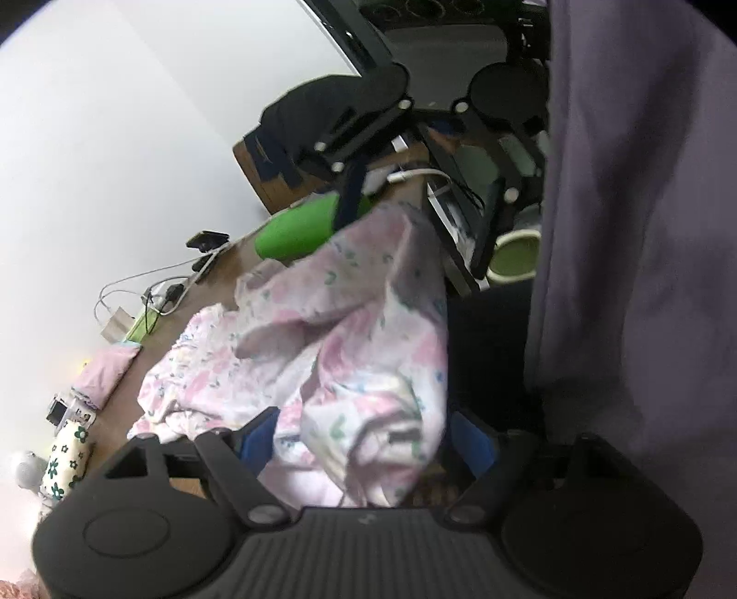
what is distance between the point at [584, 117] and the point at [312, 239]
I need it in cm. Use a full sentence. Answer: Between the point at [584, 117] and the point at [312, 239], the distance is 28.9 cm.
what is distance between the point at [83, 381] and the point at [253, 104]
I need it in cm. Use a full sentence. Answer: Between the point at [83, 381] and the point at [253, 104], the distance is 109.3 cm.
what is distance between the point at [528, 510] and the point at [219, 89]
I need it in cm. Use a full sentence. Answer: Between the point at [528, 510] and the point at [219, 89], the distance is 144.8 cm.
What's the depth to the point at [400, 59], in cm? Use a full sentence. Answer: From where the picture was taken, the point at [400, 59] is about 16.5 cm away.
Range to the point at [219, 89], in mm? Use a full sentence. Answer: The z-distance from the camera to the point at [219, 89] is 954 mm.
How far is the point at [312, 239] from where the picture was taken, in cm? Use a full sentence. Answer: The z-distance from the camera to the point at [312, 239] is 33.3 cm.
